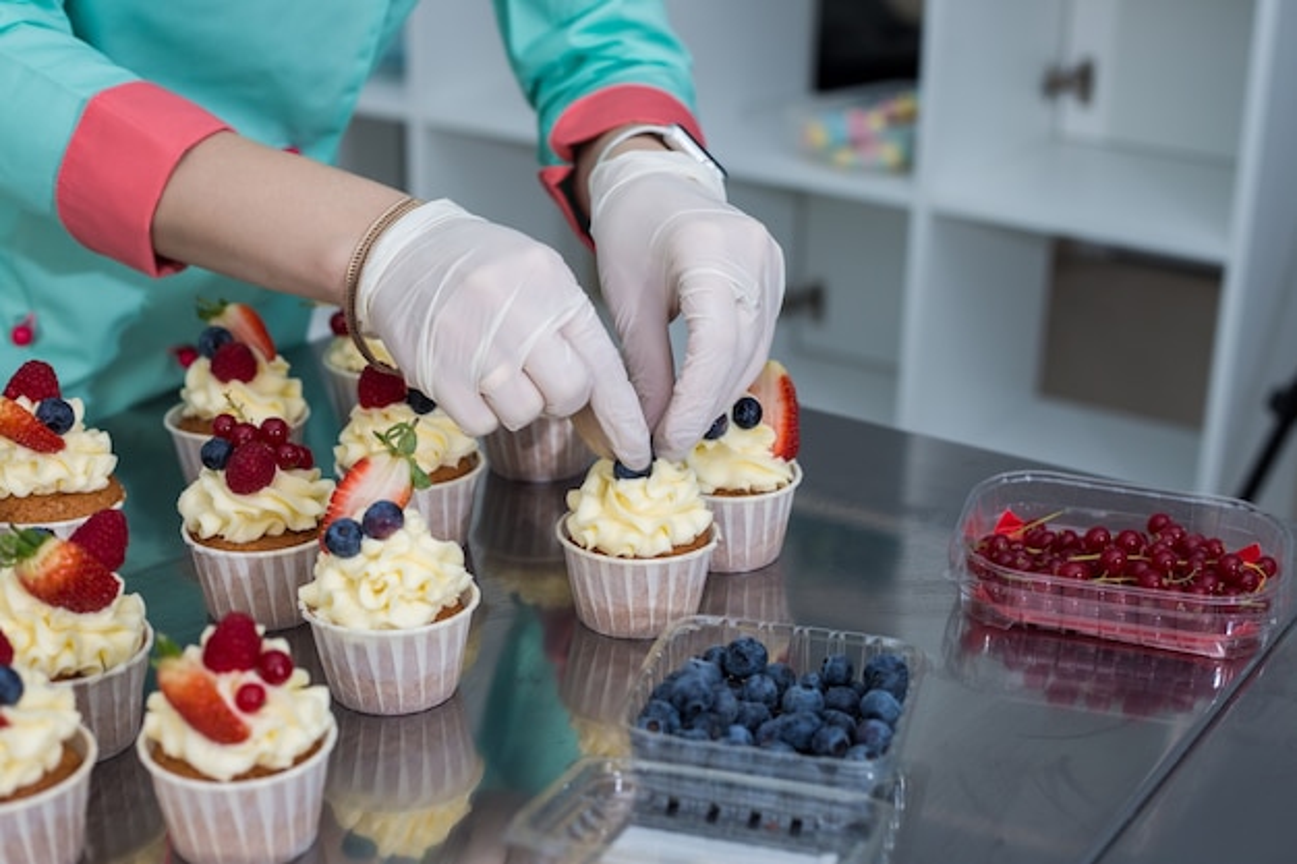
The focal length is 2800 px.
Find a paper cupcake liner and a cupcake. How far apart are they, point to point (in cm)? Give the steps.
Paper cupcake liner: at (394, 661), depth ≈ 121.7 cm
Cupcake: at (388, 595), depth ≈ 122.0 cm
Offset across the image ≈ 2.9 cm
Depth offset = 122.0 - 121.7 = 0.3 cm
Total distance = √(offset across the image² + depth offset²) = √(2.9² + 0.3²) = 2.9 cm
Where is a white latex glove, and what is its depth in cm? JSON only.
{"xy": [686, 278], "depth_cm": 134.6}
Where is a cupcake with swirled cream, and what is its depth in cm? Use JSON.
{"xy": [253, 521], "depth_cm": 130.2}
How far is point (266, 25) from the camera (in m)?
1.471
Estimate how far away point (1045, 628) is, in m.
1.303
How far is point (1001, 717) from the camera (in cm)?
123.2
